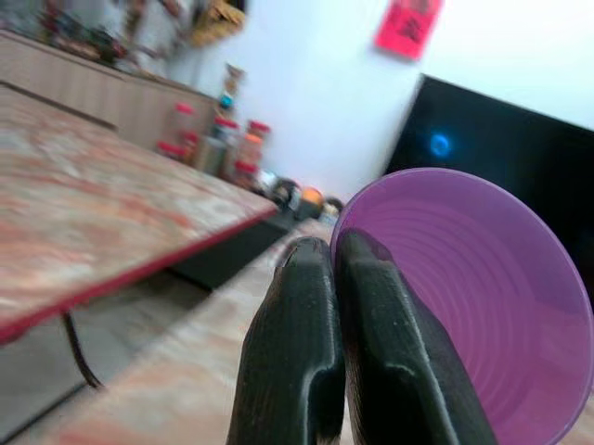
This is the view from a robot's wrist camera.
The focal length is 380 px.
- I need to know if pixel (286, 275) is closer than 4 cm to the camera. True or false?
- False
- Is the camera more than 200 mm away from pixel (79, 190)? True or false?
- True
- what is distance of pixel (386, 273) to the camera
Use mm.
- Approximately 70 mm
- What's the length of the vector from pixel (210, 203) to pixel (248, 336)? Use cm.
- Approximately 71.8 cm
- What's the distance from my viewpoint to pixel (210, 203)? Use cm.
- Approximately 76.2 cm
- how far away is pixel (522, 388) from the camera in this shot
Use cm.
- Approximately 10.2 cm
